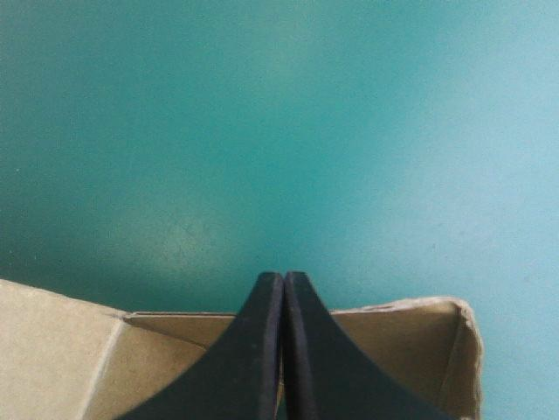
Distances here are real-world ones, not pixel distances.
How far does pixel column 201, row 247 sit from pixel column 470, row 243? 190 mm
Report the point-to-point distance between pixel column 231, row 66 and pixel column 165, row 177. 107 mm
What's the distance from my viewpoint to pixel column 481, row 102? 290 mm
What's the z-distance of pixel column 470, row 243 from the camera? 274 mm
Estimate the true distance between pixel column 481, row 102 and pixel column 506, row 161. 43 mm
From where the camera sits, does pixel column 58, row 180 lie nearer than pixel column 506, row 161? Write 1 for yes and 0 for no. 0
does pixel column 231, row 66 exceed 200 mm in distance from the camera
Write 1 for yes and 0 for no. 1
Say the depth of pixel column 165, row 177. 357 mm
